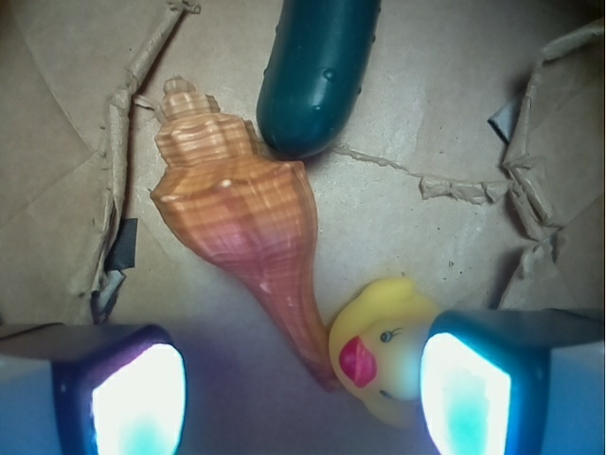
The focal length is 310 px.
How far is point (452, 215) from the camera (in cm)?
8.5
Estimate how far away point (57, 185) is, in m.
0.08
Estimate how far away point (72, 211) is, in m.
0.08
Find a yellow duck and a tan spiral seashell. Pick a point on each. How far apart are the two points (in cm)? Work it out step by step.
Yellow duck: pixel (377, 338), depth ≈ 7.2 cm
Tan spiral seashell: pixel (240, 208), depth ≈ 6.1 cm
Offset across the image ≈ 4.2 cm
Depth offset = 7.2 - 6.1 = 1.1 cm
Distance = √(offset across the image² + depth offset²) = √(4.2² + 1.1²) = 4.3 cm
